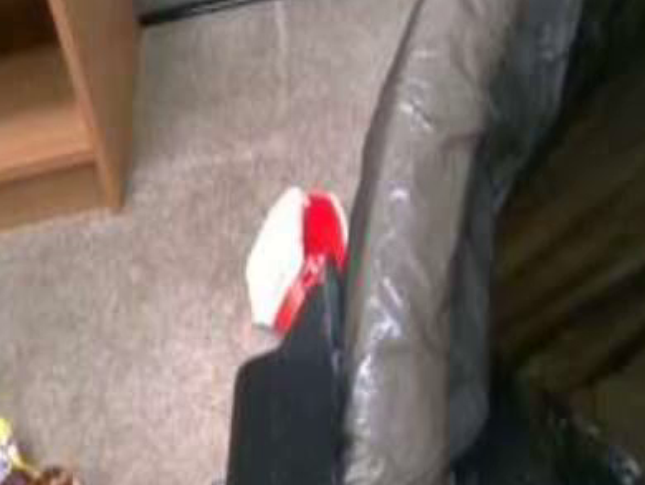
Q: Which is further off, pixel x=240, y=19 or pixel x=220, y=374?
A: Pixel x=240, y=19 is more distant.
Q: Find the distance between pixel x=124, y=338 and the camera.
A: 76.2 centimetres or so.
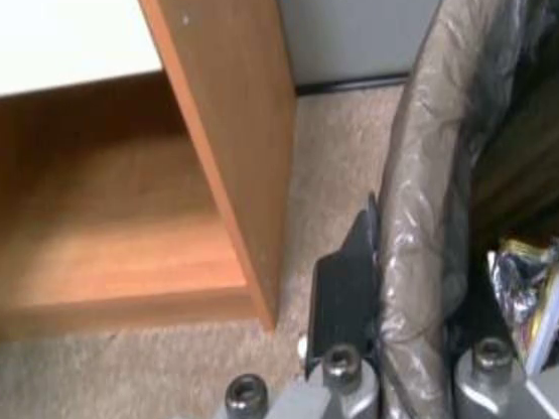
Q: Which is further off, pixel x=122, y=279 or pixel x=241, y=217?
A: Pixel x=122, y=279 is more distant.
Q: Find the distance between pixel x=242, y=252 and the camera.
A: 44.2 centimetres or so.
